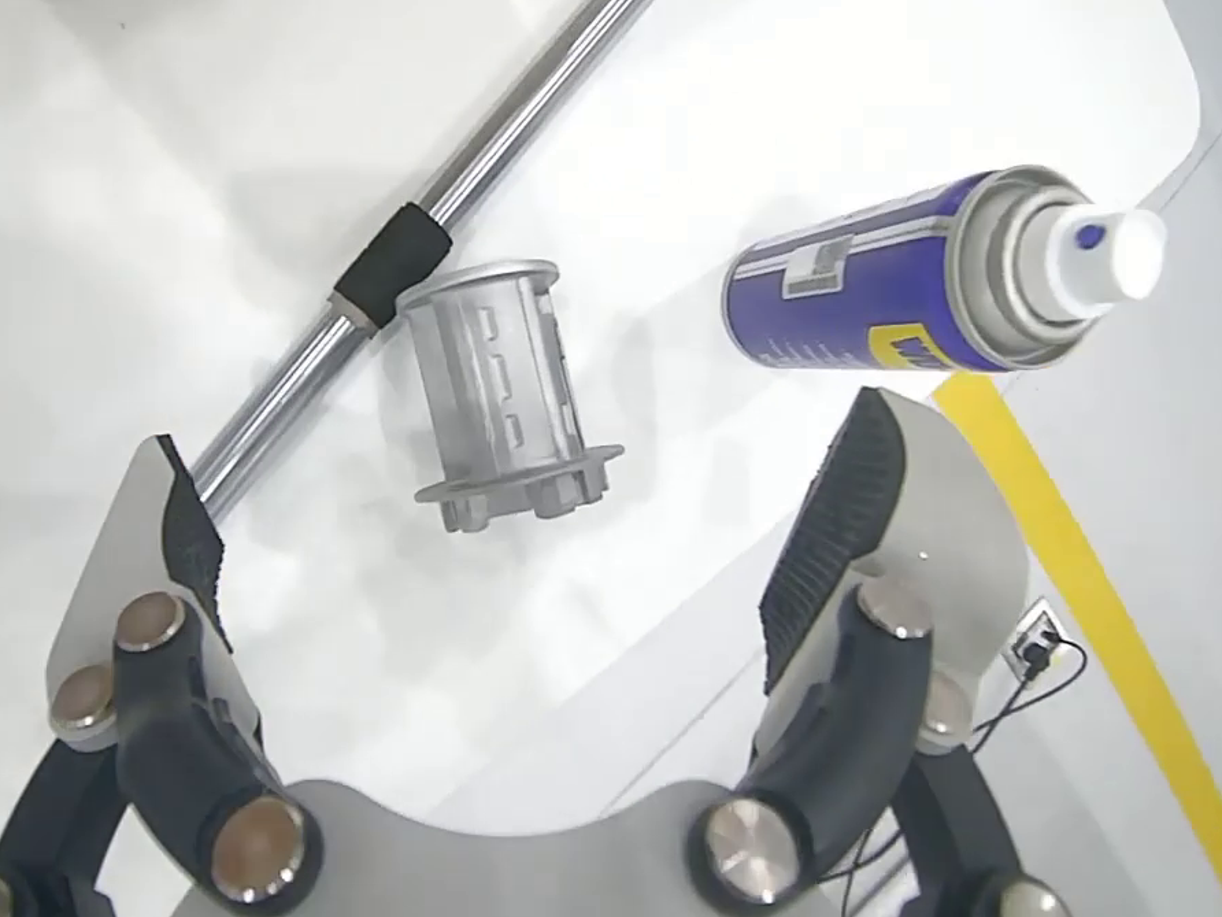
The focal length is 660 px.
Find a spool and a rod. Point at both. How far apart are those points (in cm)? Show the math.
Spool: pixel (500, 392), depth ≈ 19.4 cm
Rod: pixel (488, 155), depth ≈ 20.7 cm
Gap across the image ≈ 7.5 cm
Depth gap = 20.7 − 19.4 = 1.3 cm
Straight-line distance = √(gap across the image² + depth gap²) = √(7.5² + 1.3²) = 7.6 cm
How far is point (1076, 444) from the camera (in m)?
1.07
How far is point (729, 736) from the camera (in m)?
0.89
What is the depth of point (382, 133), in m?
0.21
